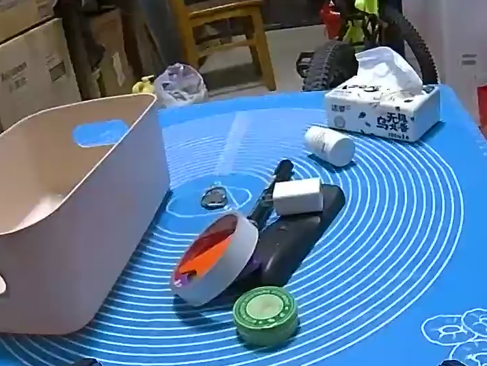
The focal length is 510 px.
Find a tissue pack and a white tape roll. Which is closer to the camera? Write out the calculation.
Tissue pack: pixel (384, 101), depth: about 61.9 cm
White tape roll: pixel (220, 252), depth: about 41.8 cm
Compare the depths: 41.8 < 61.9
Answer: white tape roll
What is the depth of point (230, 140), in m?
0.703
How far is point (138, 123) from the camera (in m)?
0.487
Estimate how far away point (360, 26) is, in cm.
117.1
